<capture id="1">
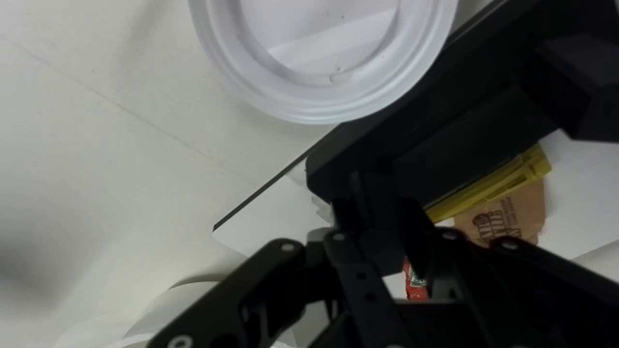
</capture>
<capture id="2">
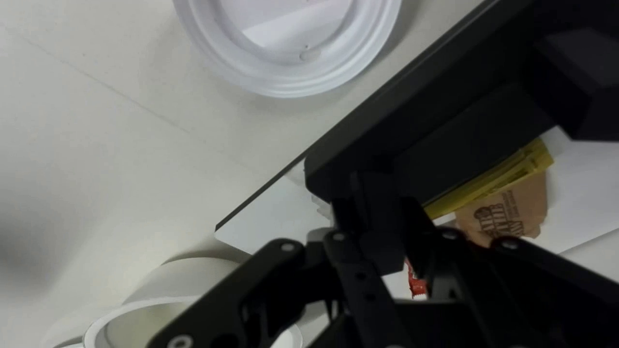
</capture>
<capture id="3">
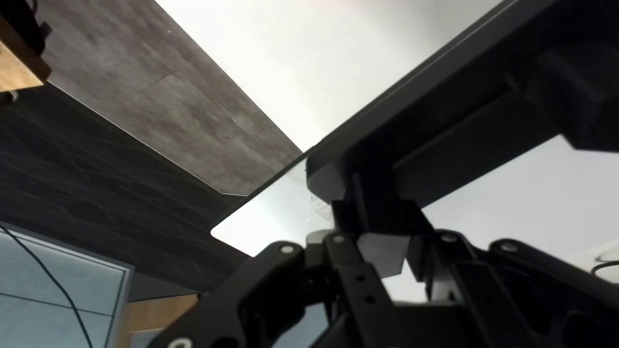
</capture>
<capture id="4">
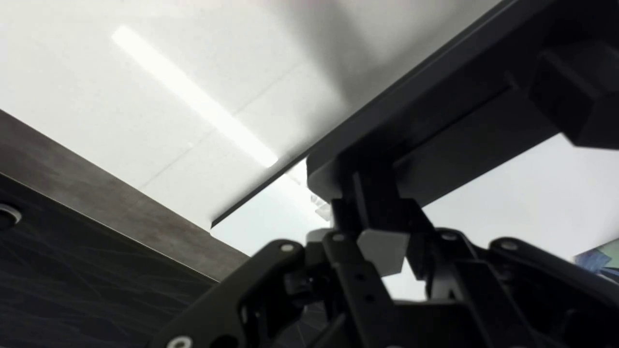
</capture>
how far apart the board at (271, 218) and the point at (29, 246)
approximately 177.2 cm
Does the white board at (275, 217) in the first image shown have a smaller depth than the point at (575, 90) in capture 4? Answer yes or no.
no
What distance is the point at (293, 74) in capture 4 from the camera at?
approximately 15.7 cm
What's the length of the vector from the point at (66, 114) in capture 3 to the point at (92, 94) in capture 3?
approximately 20.6 cm
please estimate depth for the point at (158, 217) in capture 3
approximately 235.6 cm
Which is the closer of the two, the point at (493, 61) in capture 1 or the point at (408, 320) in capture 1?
the point at (408, 320) in capture 1
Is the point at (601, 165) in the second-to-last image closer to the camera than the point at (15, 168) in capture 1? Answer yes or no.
no
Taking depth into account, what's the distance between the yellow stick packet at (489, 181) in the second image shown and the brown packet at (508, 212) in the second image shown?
approximately 3.3 cm
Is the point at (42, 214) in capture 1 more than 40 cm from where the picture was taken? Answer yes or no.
no
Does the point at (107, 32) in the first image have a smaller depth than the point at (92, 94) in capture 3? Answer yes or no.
yes
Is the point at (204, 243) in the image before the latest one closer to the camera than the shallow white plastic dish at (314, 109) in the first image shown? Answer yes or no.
no
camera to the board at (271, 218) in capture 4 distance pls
approximately 22.0 cm
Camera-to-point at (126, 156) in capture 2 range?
approximately 21.1 cm
